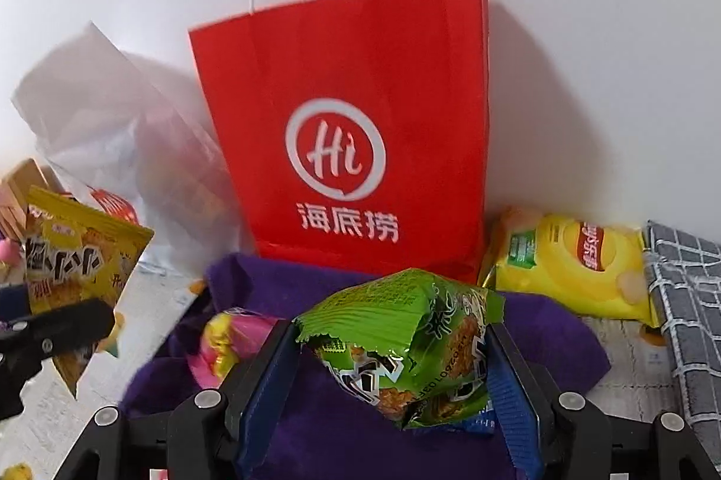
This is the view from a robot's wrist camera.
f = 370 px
The yellow chip bag located at (x=81, y=253) is how far from the camera, in inches?

around 4.8 in

The red paper bag located at (x=348, y=106) is how far from the camera, in inches?

around 9.6 in

The green snack bag located at (x=400, y=341) is how far from the camera, in inches?

around 3.5 in

How wide is the green snack bag located at (x=400, y=341) where the fingers would close on it, in inches?

around 2.3 in

